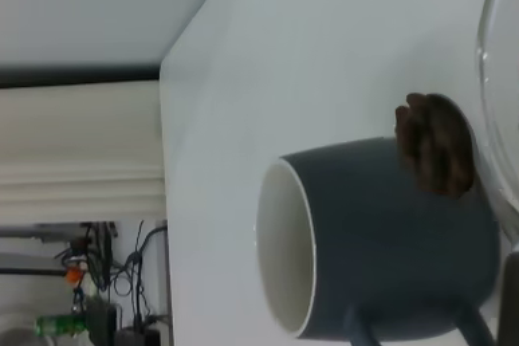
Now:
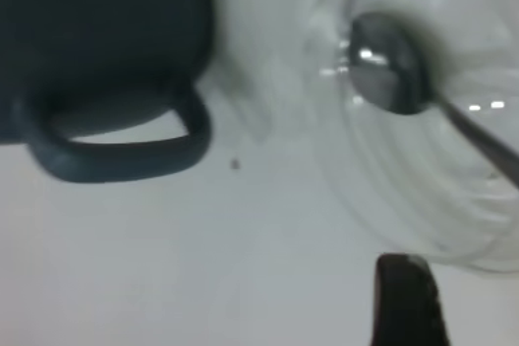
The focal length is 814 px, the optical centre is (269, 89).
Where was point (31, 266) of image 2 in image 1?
out of view
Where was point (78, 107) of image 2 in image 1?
[390, 322]
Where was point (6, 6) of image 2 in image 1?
[351, 240]
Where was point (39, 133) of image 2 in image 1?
[364, 339]
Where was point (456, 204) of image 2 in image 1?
out of view
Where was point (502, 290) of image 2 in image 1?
out of view
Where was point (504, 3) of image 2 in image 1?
out of view
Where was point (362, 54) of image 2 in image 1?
out of view
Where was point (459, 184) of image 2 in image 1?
out of view
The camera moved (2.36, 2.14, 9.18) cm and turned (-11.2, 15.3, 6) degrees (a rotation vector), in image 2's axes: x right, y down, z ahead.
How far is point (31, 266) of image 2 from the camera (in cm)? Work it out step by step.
Match in image 1: out of view, so can't triangulate
Depth by eye ≈ 53.2 cm
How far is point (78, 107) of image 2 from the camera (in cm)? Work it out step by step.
Match in image 1: (390, 322)
Lens distortion: small
With the camera's turn undone = (390, 322) rotated by (11.2, -15.3, -6) degrees = (185, 153)
Shift in x = 185 − 78 = 107 px
Pixels from centre = 185 − 269 = -84 px
Depth = (focal length × move right − pixels from centre × move ahead) ÷ shift = (814 × 2.36 − (-84) × 9.18) ÷ 107 = (1921.04 − (-771.12)) ÷ 107 = 2692.16 ÷ 107 = 25.2 cm
